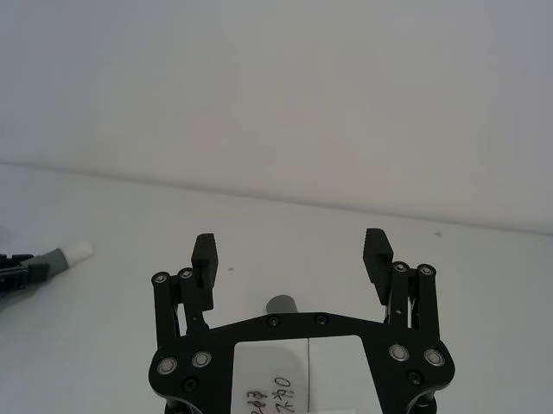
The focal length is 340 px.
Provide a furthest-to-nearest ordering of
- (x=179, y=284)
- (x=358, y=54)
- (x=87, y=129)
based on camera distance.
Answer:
(x=87, y=129)
(x=358, y=54)
(x=179, y=284)

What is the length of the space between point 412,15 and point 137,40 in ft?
1.007

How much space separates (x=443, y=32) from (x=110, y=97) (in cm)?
40.3

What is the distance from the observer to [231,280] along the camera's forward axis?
0.347 meters

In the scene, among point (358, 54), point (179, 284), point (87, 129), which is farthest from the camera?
point (87, 129)

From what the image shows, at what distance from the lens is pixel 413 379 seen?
0.331 ft

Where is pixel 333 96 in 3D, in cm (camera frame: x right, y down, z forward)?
(6.4, -12.9, 39.3)

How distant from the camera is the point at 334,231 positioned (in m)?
0.426

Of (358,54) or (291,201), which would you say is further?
(291,201)

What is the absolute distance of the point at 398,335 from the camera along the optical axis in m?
0.112

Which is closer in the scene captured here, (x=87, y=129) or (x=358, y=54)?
(x=358, y=54)

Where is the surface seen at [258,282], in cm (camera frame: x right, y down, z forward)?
(-2.0, 7.7, 34.7)

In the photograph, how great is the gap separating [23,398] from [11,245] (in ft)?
0.640

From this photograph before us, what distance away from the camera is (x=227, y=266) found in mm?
363

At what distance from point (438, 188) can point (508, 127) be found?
102 mm

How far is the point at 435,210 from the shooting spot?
0.451 m

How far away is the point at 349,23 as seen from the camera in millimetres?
349

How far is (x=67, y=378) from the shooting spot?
255 mm

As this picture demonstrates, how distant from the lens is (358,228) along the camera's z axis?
1.424 ft

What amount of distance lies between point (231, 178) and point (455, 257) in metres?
0.302

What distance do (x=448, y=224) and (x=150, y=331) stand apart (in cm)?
38.0

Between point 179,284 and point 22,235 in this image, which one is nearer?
point 179,284

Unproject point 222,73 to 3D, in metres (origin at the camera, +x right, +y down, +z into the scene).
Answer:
(-0.066, -0.159, 0.402)
